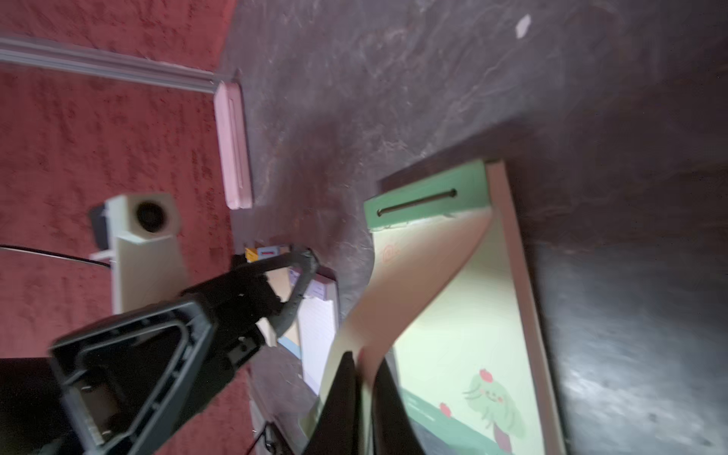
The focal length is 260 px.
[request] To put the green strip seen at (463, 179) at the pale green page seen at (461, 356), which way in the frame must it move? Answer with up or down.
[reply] down
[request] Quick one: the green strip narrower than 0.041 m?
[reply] yes
